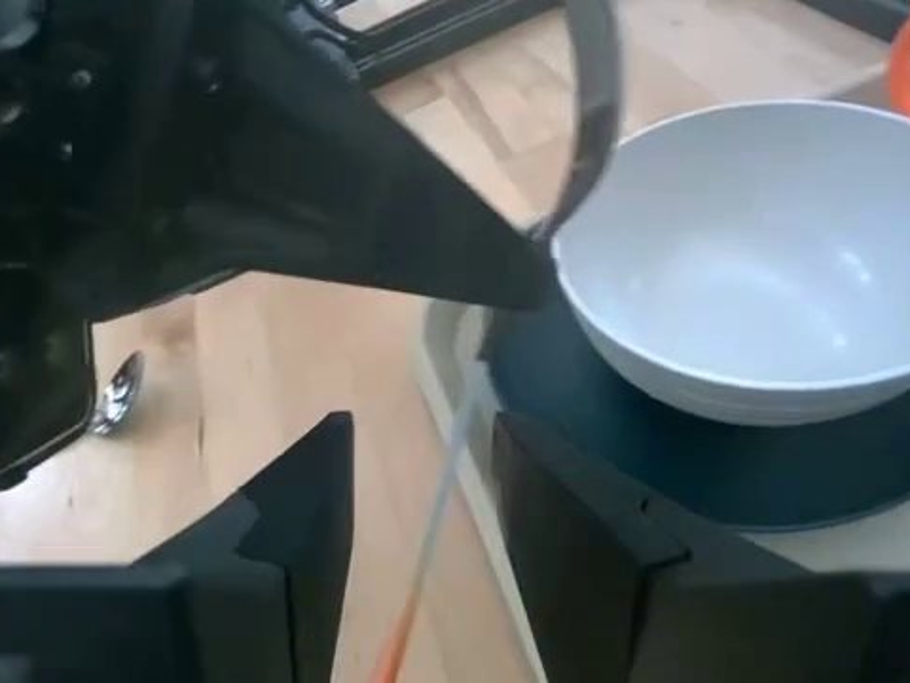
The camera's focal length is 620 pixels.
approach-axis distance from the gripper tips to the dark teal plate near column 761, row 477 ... 10 centimetres
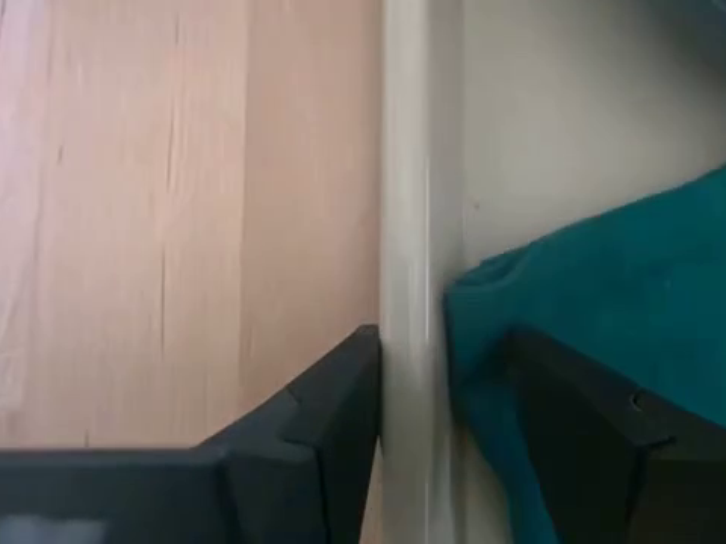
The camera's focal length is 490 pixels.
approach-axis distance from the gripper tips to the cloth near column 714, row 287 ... 1 centimetre
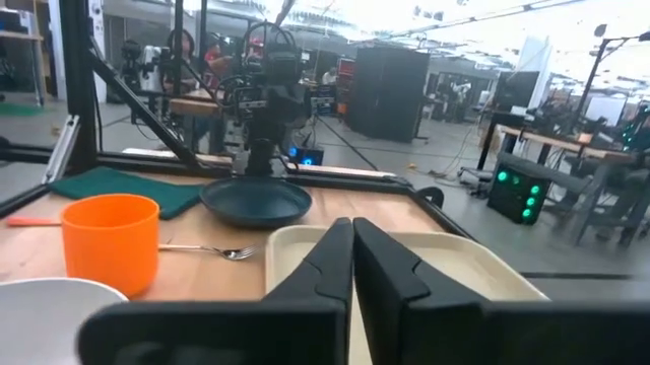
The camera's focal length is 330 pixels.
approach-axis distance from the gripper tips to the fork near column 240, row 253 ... 29 centimetres
